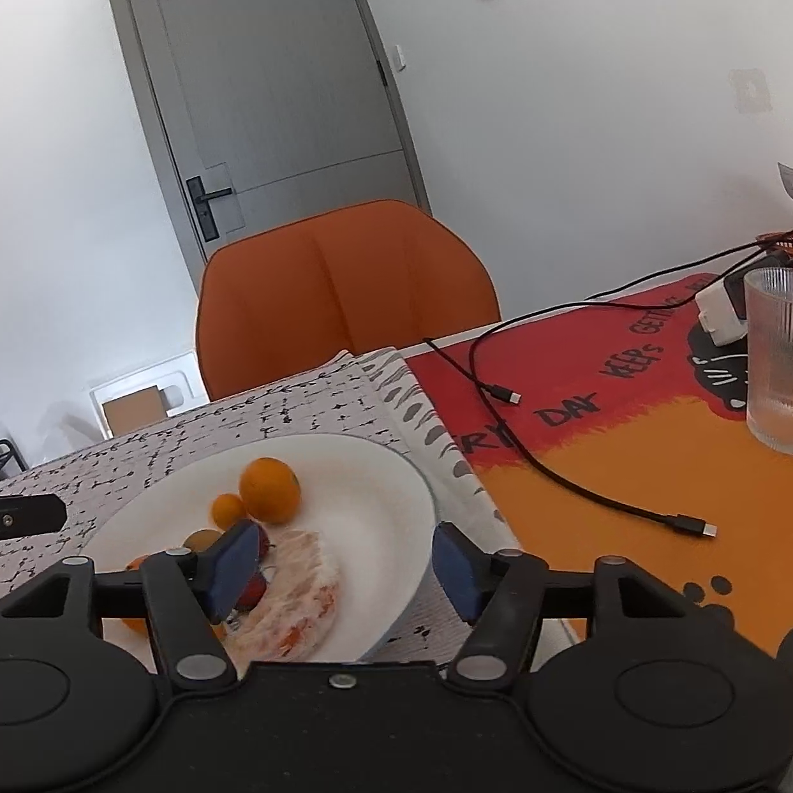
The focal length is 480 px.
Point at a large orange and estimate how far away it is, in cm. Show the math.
Position in the image: (270, 489)
Edge pixels: (269, 457), (269, 523)
Size in pixels = 523 − 457 = 66 px
Actual size ≈ 3.8 cm
Distance = focal length × actual size ÷ size in pixels = 480 × 3.8 ÷ 66 = 27.6 cm
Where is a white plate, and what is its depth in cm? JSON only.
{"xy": [369, 503], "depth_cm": 24.7}
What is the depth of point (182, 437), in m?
0.446
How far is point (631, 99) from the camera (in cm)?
51.2
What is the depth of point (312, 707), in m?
0.050
